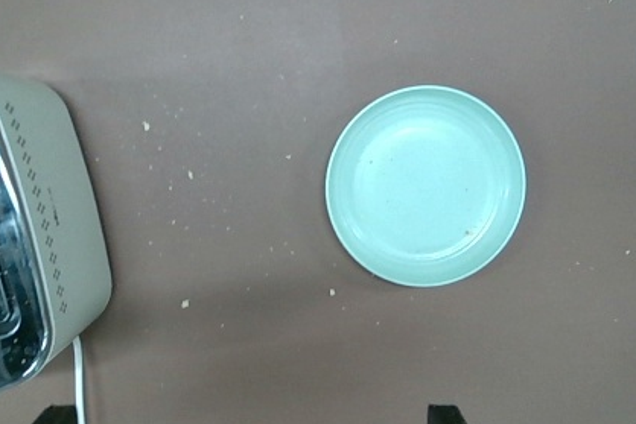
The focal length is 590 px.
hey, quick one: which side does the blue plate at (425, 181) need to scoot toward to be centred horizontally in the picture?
left
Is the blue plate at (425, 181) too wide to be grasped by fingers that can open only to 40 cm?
no
